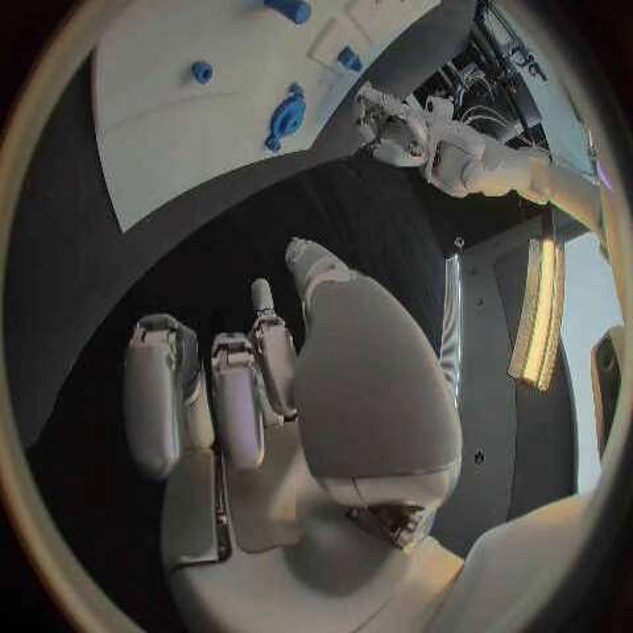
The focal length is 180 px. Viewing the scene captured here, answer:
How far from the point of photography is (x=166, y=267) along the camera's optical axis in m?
0.23

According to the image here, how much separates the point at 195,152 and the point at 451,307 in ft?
8.90

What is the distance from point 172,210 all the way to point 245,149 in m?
0.13

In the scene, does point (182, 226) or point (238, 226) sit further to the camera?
point (238, 226)

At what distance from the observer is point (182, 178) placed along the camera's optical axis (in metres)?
0.15

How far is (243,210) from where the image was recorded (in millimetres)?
337

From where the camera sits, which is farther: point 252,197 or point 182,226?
point 252,197

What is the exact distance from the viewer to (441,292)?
2.05 m

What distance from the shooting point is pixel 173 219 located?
207 millimetres

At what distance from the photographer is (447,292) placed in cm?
211.3

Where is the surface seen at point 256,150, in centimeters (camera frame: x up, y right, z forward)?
(20.8, -8.7, 22.5)

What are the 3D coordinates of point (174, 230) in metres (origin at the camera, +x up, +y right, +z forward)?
(0.111, -0.221, 0.223)

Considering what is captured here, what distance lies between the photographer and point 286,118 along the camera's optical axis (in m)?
0.19

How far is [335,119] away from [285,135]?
18.9cm

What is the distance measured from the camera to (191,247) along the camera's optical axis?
265 millimetres

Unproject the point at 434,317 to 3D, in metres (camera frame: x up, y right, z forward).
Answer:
(-0.008, 1.426, 1.774)

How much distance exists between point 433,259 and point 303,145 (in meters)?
2.22

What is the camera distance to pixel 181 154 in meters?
0.12

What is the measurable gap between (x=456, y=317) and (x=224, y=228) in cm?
255.6

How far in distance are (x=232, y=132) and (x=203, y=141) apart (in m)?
0.04
